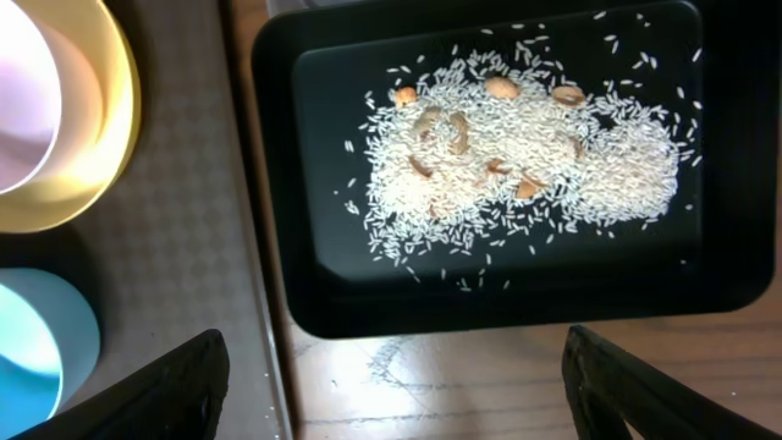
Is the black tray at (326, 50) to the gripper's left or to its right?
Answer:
Left
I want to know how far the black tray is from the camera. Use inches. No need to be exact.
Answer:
Approximately 10 in
